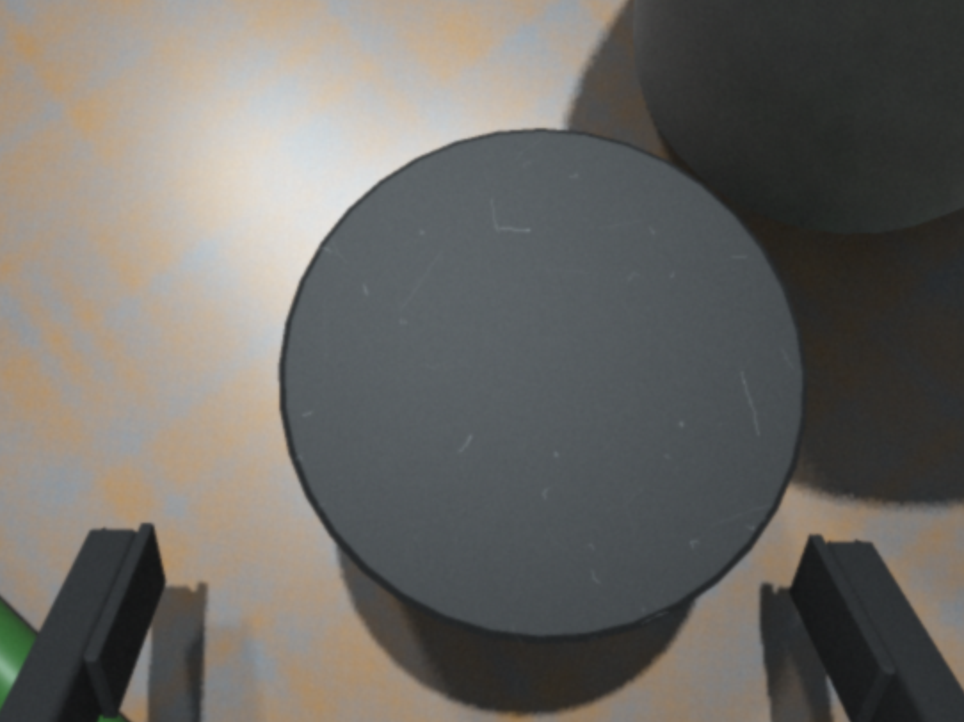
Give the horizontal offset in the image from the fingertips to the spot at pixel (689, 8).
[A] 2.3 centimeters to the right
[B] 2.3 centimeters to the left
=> [A]
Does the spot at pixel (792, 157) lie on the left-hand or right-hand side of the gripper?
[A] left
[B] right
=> [B]
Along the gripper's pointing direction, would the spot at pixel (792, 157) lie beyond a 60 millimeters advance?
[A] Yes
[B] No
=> [B]
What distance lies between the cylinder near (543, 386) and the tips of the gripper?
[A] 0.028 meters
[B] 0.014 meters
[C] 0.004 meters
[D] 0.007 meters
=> [A]
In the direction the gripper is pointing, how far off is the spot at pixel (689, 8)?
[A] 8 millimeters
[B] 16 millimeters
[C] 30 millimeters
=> [C]
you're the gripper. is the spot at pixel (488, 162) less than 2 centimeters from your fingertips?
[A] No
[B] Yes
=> [A]
